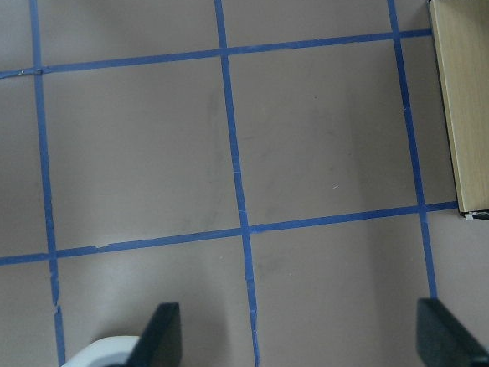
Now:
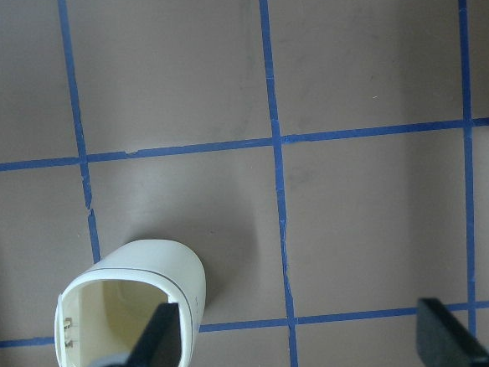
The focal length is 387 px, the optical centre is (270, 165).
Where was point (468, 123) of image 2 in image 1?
[422, 209]
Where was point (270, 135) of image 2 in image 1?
[238, 225]
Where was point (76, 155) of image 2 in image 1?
[45, 251]
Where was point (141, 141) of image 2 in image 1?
[112, 235]
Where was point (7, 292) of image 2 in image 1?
out of view
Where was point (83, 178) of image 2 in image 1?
[51, 274]
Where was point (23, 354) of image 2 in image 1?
out of view
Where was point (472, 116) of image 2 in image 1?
[425, 202]
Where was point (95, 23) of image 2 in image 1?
[71, 125]
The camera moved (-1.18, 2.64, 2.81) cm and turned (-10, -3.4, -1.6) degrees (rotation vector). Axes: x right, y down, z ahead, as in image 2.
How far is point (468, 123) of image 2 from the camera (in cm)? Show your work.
Same point in image 1: (422, 209)
Lens distortion: small
Corrected for the turn = (422, 209) rotated by (10, 3.4, 1.6) degrees = (448, 146)
Shift in y = 146 - 123 = 23 px
Pixels from centre = 146 - 165 = -19 px
Depth = (focal length * move down - pixels from centre * move ahead) / shift = (387 * 2.64 - (-19) * 2.81) / 23 = (1021.68 - (-53.39)) / 23 = 1075.07 / 23 = 46.7 cm
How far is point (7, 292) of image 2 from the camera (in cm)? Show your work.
Same point in image 1: out of view, so can't triangulate
Depth by eye ≈ 50.7 cm
